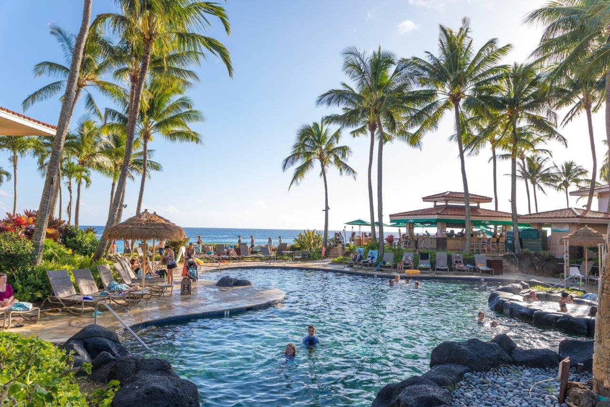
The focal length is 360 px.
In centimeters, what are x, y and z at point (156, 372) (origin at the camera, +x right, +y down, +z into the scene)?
(-196, 223, 480)

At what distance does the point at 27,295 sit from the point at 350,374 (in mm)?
7372

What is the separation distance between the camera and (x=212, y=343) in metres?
7.60

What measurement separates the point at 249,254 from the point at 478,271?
1359 centimetres

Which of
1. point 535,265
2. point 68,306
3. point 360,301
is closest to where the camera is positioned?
point 68,306

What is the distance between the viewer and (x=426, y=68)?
20.9 metres

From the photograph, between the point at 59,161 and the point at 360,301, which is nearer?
the point at 59,161

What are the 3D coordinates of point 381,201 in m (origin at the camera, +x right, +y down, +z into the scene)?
(4.47, -0.11, 21.41)

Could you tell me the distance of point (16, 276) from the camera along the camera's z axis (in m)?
8.39

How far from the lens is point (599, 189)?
25609 millimetres

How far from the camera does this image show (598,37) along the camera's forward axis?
15109 mm

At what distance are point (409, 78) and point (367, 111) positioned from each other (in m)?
3.02

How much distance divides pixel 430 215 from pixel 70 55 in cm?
2268

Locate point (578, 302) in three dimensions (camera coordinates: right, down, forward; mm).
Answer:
(8512, 3067, 11320)

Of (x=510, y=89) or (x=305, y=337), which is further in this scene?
(x=510, y=89)

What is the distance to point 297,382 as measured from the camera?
5.98 metres

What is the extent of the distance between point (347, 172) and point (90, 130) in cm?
2009

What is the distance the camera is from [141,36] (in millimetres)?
13188

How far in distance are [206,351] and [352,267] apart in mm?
13476

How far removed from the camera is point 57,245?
38.2ft

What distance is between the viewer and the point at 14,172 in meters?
28.9

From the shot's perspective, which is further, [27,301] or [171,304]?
[171,304]

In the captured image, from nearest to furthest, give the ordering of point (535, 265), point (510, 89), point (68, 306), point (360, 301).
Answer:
1. point (68, 306)
2. point (360, 301)
3. point (535, 265)
4. point (510, 89)
